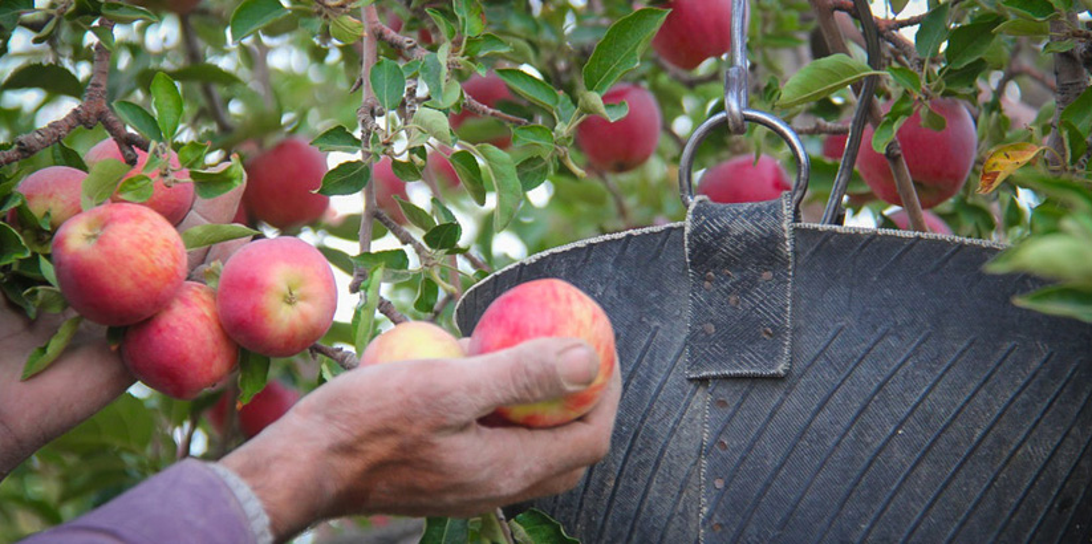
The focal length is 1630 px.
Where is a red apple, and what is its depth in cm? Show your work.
Position in the image: (547, 323)
Opposite edges: (523, 284), (580, 415)
Apparent span = √((580 - 523)² + (415 - 284)²) = 143 px
True span ≈ 7.3 cm
Distance from the camera = focal length · true span / apparent span = 1630 · 7.3 / 143 = 83.2 cm
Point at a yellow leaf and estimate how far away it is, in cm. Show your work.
Position in the image: (1006, 163)
Opposite edges: (978, 185), (1034, 143)
Apparent span = √((1034 - 978)² + (185 - 143)²) = 70 px
True span ≈ 4.3 cm
Distance from the camera = focal length · true span / apparent span = 1630 · 4.3 / 70 = 100.1 cm
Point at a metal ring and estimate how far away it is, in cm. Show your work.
Position in the image: (752, 118)
Opposite edges: (682, 153), (807, 151)
Apparent span = √((807 - 682)² + (153 - 151)²) = 125 px
True span ≈ 6.5 cm
Distance from the camera = focal length · true span / apparent span = 1630 · 6.5 / 125 = 84.8 cm
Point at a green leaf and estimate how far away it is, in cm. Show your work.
Position in the image: (823, 78)
Opposite edges: (778, 100), (885, 72)
Apparent span = √((885 - 778)² + (100 - 72)²) = 111 px
True span ≈ 6.8 cm
Distance from the camera = focal length · true span / apparent span = 1630 · 6.8 / 111 = 99.9 cm
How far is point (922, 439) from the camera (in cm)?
78.0
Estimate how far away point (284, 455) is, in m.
0.780
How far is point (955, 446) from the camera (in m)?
0.778
